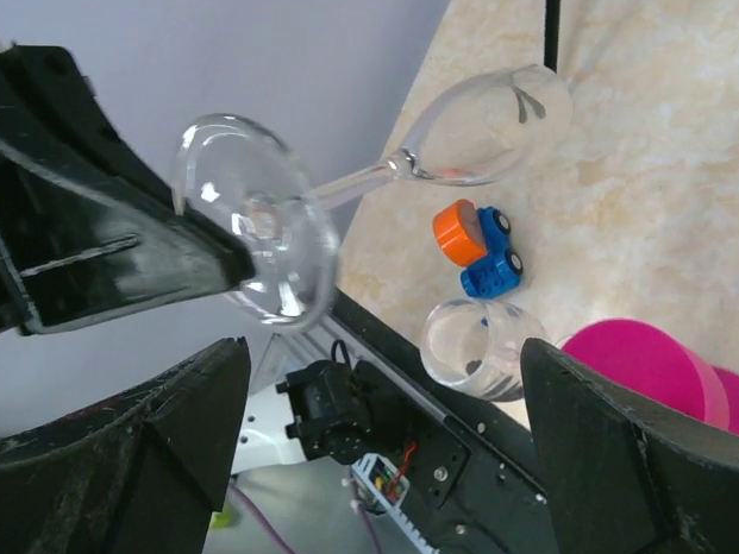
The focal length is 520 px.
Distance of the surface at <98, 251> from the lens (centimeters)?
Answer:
18.1 cm.
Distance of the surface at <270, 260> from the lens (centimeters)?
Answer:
16.1 cm.
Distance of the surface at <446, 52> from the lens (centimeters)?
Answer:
68.2 cm.
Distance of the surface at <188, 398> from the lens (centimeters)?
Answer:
10.5 cm.
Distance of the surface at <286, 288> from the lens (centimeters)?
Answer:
16.0 cm.
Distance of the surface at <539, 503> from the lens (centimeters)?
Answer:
43.8 cm.
